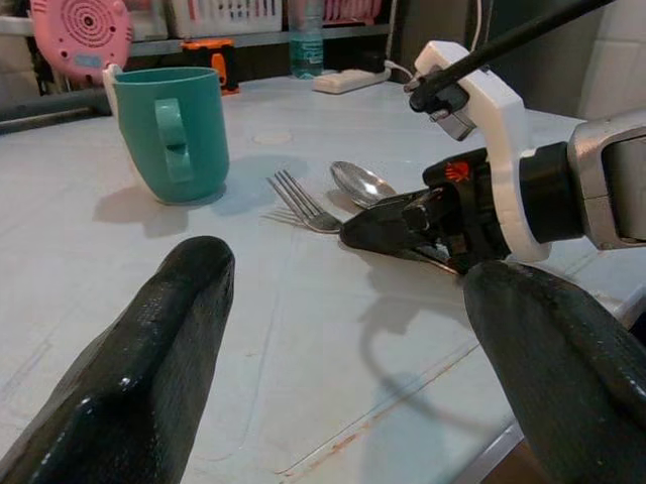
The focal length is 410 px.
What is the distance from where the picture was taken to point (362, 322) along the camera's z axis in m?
0.21

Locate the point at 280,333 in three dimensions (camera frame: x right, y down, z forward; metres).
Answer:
(-0.024, 0.046, 0.208)

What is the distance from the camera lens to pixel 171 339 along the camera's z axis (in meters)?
0.06

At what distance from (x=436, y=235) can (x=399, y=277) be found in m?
0.03

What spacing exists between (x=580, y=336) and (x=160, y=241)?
0.27 m

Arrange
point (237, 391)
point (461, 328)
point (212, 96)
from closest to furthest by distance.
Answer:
point (237, 391), point (461, 328), point (212, 96)

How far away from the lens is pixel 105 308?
22.4cm

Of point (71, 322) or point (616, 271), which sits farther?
point (616, 271)

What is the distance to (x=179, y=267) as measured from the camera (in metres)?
0.08

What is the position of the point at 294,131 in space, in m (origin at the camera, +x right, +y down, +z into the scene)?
(-0.040, -0.136, 0.505)

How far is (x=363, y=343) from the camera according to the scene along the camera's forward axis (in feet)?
0.66

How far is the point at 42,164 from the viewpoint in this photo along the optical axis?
0.43 metres

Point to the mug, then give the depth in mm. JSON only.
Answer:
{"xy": [173, 132], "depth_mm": 274}

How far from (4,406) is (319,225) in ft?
0.66

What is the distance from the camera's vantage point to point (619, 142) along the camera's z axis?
162 millimetres

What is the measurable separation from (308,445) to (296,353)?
47 millimetres

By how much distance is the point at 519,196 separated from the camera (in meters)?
0.19

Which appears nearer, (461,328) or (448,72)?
(448,72)
